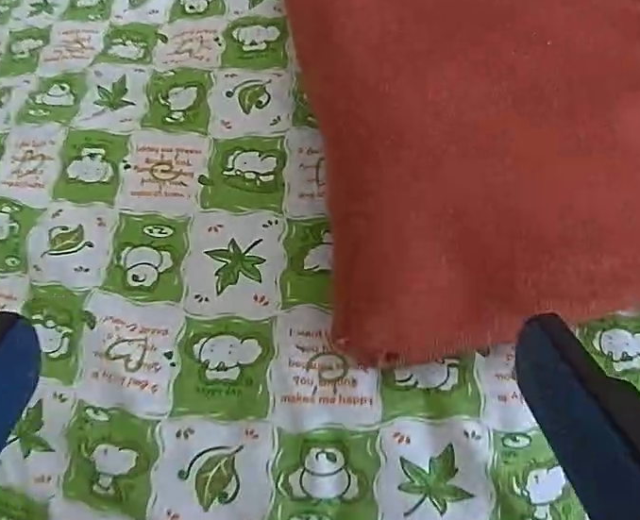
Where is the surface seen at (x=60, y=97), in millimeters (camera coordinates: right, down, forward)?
(-153, -92, 310)

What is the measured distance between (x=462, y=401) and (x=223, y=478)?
92mm

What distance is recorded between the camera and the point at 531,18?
0.26 m

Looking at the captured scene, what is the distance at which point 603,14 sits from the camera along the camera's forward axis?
257 mm

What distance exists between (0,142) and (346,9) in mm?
209

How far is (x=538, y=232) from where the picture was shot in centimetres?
21.1

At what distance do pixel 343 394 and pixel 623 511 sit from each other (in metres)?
0.15

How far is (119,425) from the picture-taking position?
0.710 feet

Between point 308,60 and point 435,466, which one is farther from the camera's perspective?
point 308,60

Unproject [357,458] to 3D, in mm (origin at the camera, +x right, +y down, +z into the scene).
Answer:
(14, 73, 206)

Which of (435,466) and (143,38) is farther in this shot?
(143,38)

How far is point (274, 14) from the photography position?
32.8cm

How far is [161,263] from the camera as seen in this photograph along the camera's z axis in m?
0.26

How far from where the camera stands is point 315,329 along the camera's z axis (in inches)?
9.19

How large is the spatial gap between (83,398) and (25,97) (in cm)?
19.1

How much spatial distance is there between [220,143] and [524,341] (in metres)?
0.21

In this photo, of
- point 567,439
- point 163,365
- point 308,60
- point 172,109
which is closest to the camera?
point 567,439

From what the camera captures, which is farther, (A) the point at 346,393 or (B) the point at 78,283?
(B) the point at 78,283

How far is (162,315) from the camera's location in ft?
0.79

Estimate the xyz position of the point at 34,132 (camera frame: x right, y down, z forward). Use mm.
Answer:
(-160, -67, 293)

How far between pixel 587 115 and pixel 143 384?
217 mm

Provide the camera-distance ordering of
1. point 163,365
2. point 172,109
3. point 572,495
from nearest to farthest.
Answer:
point 572,495 → point 163,365 → point 172,109

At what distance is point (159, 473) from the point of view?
20.8 centimetres
